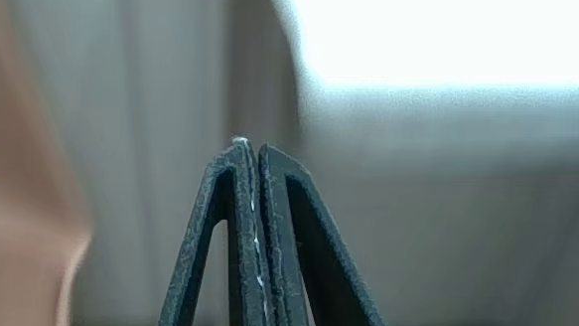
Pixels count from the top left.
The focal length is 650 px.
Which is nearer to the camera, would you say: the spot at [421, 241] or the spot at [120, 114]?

That's the spot at [120, 114].

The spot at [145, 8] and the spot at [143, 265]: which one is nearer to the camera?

I'd say the spot at [145, 8].

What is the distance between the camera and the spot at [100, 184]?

The spot at [100, 184] sits about 91.4 cm away.

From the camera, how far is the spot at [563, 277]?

The depth is 110.6 cm.

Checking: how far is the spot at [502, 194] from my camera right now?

It's 100.1 cm away.

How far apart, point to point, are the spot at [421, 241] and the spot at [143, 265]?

Looks like 45.4 cm.

